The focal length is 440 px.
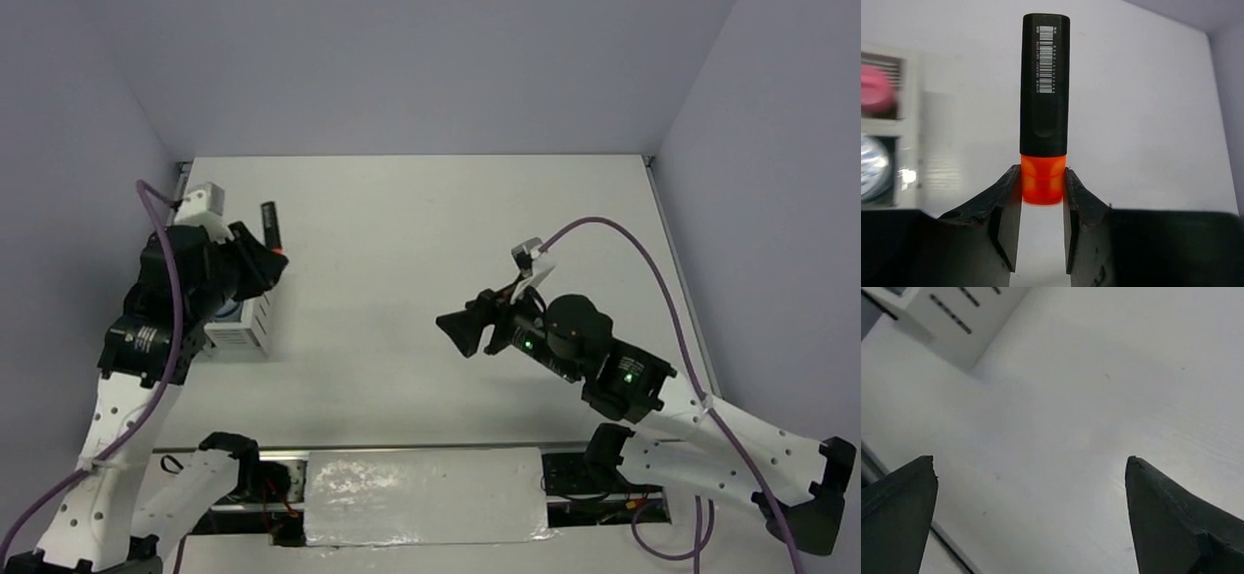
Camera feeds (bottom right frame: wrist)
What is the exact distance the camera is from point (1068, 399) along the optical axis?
1.542 feet

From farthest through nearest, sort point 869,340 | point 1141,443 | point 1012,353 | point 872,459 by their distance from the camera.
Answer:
point 869,340 → point 872,459 → point 1012,353 → point 1141,443

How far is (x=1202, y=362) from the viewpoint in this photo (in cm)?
41.7

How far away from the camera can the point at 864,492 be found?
0.11 m

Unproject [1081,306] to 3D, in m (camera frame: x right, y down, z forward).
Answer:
(0.034, -0.148, 0.513)

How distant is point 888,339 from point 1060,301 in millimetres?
300

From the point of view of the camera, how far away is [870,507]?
0.10 m

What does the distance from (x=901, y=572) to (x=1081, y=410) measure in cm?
35.4

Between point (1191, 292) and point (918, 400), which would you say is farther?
point (918, 400)

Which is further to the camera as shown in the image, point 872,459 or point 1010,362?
point 872,459

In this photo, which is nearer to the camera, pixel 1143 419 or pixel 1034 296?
pixel 1143 419

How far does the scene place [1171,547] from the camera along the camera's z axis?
9.4 cm

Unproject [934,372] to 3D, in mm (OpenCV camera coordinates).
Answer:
(-160, -79, 588)

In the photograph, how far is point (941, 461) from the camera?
0.52m

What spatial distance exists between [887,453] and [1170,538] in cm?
53.3

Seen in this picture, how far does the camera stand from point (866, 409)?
0.63 m

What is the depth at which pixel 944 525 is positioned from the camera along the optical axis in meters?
0.48

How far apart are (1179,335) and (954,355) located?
11.74 inches

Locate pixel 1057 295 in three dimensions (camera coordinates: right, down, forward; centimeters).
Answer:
(0.7, -17.0, 53.9)

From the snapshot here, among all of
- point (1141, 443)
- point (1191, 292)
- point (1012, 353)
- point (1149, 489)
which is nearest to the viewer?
point (1149, 489)

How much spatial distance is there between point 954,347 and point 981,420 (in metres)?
0.10

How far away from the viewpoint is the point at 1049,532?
0.42 m

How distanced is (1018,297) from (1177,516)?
0.51 metres
